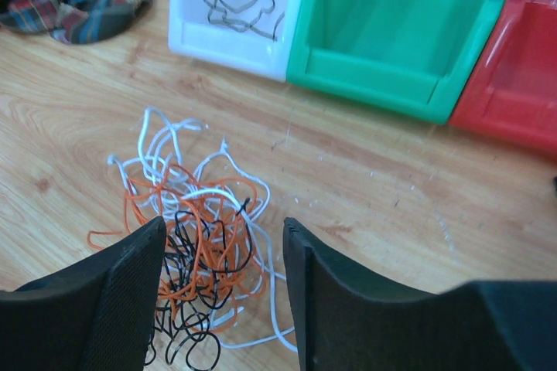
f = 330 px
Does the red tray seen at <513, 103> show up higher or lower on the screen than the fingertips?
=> higher
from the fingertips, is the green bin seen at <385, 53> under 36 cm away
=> yep
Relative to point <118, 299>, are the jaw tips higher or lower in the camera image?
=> higher
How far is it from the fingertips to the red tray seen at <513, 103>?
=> 19.6 cm
